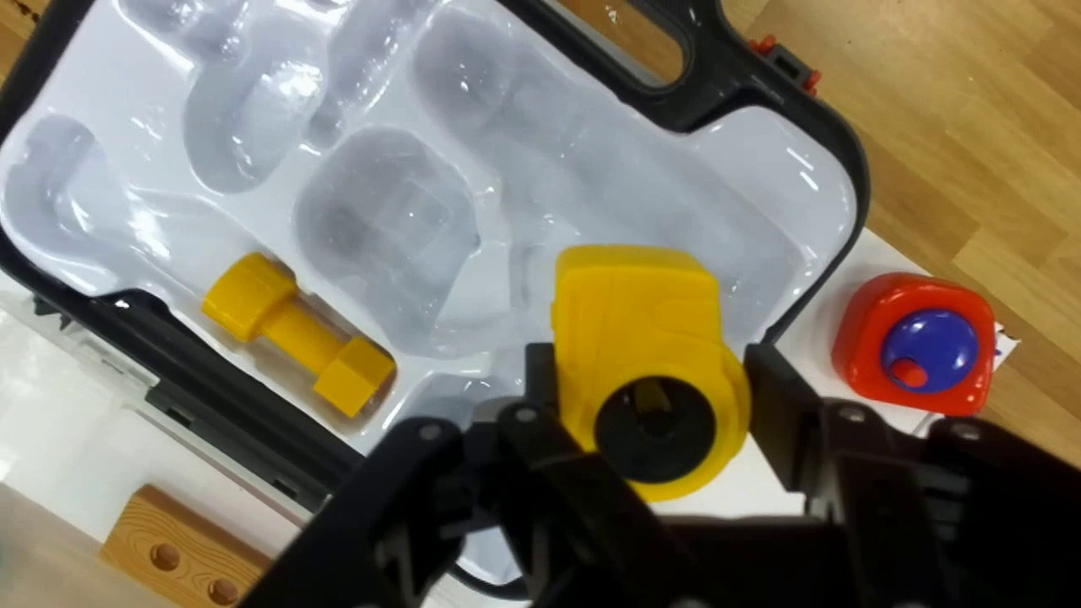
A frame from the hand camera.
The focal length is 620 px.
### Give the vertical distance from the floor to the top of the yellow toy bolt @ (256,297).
175 mm.

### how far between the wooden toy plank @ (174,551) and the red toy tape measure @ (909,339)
329 mm.

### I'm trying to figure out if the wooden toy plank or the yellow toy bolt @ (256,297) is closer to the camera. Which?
The yellow toy bolt.

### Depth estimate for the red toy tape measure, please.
244 mm.

